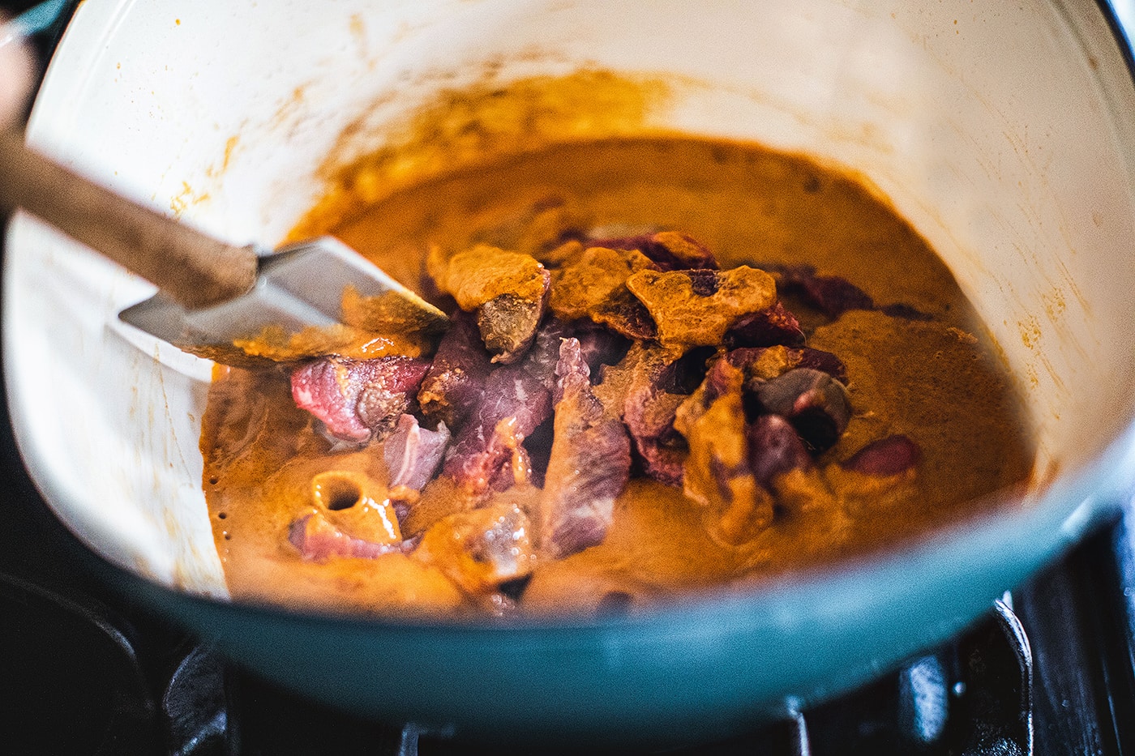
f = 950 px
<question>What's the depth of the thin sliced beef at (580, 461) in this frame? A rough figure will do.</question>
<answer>27 cm</answer>
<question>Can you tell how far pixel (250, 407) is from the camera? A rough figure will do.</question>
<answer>31 cm</answer>
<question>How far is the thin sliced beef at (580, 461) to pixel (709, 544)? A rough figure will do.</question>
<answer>4 cm</answer>
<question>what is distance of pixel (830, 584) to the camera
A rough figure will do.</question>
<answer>17 cm</answer>
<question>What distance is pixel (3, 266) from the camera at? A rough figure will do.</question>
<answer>24 cm</answer>
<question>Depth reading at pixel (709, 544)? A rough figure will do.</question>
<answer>26 cm</answer>
